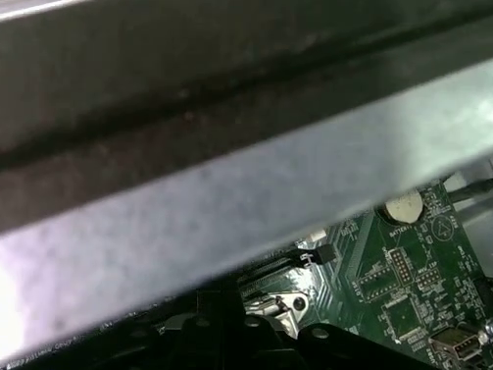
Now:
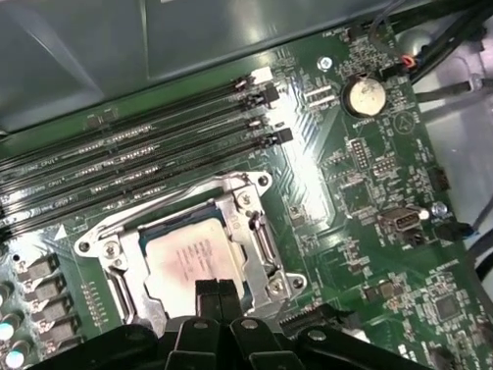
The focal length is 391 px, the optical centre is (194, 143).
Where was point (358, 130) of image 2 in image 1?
[396, 238]
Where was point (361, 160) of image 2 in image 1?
[403, 273]
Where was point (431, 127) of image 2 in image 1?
[467, 230]
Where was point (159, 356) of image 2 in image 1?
on the gripper
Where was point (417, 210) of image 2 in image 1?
[474, 332]
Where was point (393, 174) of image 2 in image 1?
[438, 287]
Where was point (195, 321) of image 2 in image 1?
on the gripper
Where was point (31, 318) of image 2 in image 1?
out of view
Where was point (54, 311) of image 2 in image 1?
out of view
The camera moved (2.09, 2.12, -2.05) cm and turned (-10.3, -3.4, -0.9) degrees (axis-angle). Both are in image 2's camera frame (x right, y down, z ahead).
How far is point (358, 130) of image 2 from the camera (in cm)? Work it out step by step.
Match in image 1: (396, 238)
Lens distortion: small
Without the rotation = (396, 238) rotated by (10.3, 3.4, 0.9) degrees = (419, 171)
Parallax in x = 419 - 358 = 61 px
Pixels from centre = 419 - 194 = 225 px
Depth = (focal length * move right - pixels from centre * move ahead) / parallax = (391 * 2.09 - 225 * (-2.05)) / 61 = (817.19 - (-461.25)) / 61 = 1278.44 / 61 = 21.0 cm
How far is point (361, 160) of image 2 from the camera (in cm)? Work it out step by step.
Match in image 1: (403, 273)
Lens distortion: small
Without the rotation = (403, 273) rotated by (10.3, 3.4, 0.9) degrees = (422, 205)
Parallax in x = 422 - 361 = 61 px
Pixels from centre = 422 - 194 = 228 px
Depth = (focal length * move right - pixels from centre * move ahead) / parallax = (391 * 2.09 - 228 * (-2.05)) / 61 = (817.19 - (-467.4)) / 61 = 1284.59 / 61 = 21.1 cm
